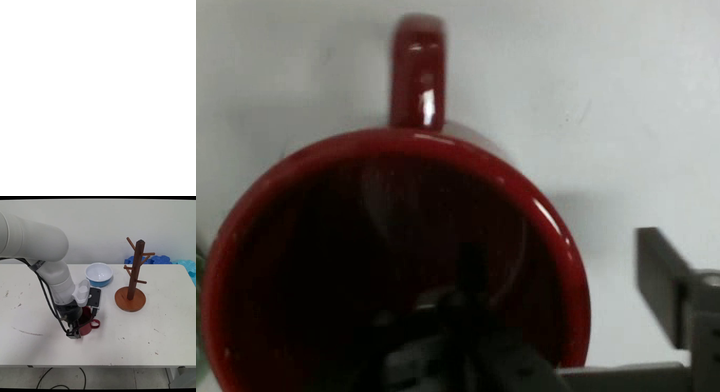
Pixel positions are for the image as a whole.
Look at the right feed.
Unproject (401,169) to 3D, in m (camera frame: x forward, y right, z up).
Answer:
(0.238, -0.021, 0.010)

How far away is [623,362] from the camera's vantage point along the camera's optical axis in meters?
0.259

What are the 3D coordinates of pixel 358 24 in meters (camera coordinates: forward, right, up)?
(0.228, -0.036, 0.061)

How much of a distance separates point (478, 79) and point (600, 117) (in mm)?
47

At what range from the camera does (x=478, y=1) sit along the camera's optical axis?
0.743ft

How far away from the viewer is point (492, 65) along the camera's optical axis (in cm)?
23.2

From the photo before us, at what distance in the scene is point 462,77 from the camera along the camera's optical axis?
0.763 ft

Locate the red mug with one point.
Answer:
(392,276)

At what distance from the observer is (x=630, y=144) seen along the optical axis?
239mm

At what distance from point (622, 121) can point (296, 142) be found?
0.121 m

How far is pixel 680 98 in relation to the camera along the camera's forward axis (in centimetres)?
23.5

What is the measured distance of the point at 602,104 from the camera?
0.235m

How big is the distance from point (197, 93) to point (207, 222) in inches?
1.92

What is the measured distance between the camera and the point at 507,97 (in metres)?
0.234
